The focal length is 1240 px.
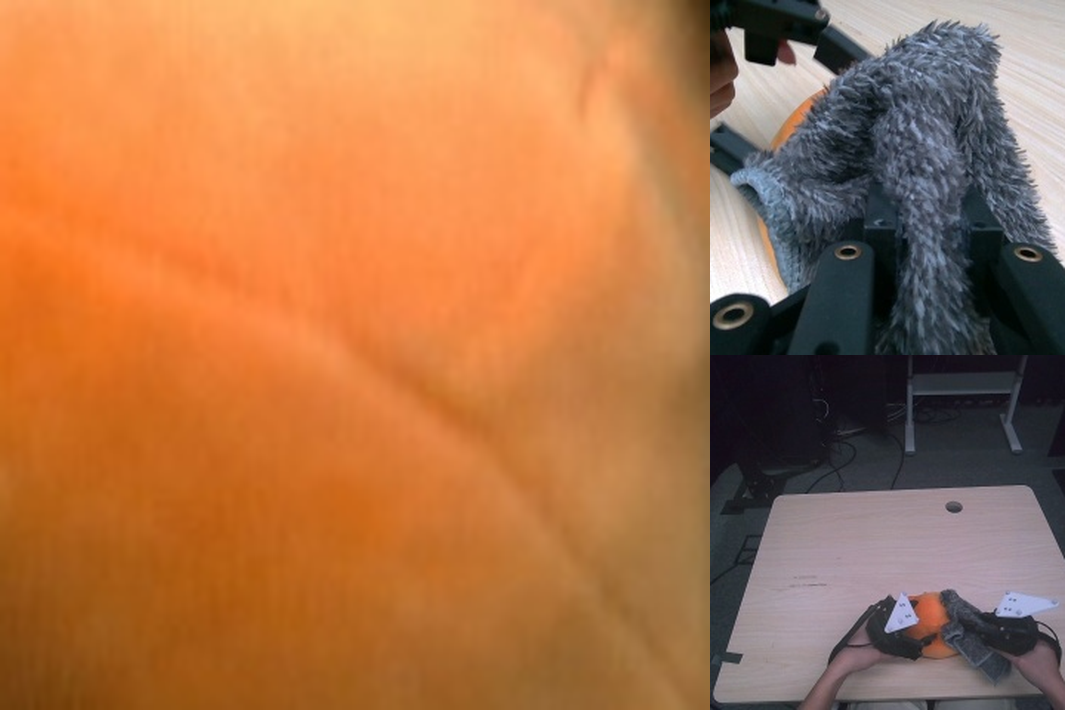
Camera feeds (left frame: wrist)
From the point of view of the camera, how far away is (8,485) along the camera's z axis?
3.25 inches

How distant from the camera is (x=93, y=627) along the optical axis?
84 millimetres

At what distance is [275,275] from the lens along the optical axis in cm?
8.0

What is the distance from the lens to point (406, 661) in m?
0.083

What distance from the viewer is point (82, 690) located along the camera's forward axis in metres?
0.084

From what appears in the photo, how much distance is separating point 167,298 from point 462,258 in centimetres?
1.9

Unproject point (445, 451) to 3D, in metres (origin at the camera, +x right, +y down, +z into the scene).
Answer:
(0.006, 0.006, 0.082)

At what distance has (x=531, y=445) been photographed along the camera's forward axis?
0.083 metres

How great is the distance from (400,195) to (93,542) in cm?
3.1

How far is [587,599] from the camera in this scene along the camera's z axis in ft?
0.281

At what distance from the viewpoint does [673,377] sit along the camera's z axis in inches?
3.50

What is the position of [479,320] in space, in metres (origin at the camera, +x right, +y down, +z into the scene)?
(0.008, -0.002, 0.082)

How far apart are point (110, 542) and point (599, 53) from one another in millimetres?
55

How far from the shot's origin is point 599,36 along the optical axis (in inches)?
4.06

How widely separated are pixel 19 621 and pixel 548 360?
0.131ft

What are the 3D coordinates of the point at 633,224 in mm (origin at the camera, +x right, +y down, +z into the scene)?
(18, -9, 86)

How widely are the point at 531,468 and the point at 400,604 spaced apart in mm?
12

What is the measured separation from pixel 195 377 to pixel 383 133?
0.067ft
